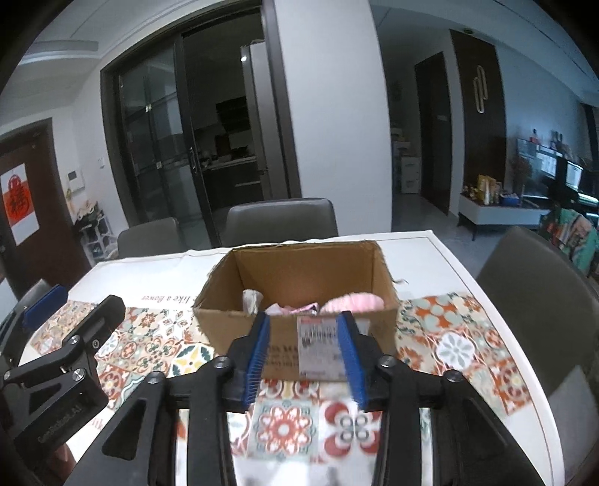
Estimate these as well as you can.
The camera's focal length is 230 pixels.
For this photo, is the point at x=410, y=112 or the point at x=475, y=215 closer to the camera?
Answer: The point at x=475, y=215.
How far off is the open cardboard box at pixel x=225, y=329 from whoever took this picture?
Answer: 0.25 meters.
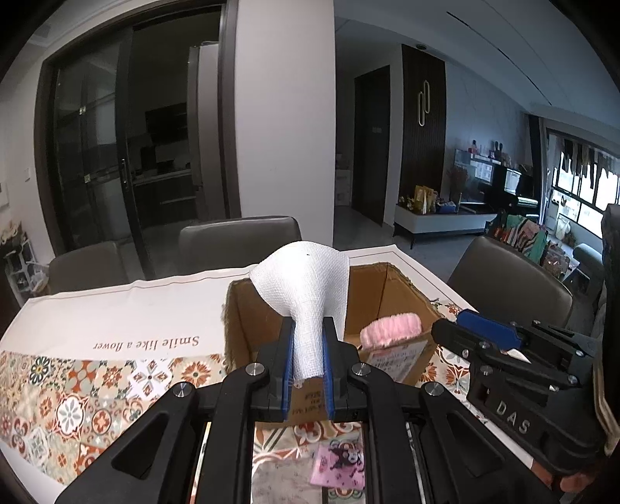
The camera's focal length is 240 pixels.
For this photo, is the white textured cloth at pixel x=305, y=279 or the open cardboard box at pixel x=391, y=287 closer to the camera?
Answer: The white textured cloth.
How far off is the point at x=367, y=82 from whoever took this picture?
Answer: 2.42 meters.
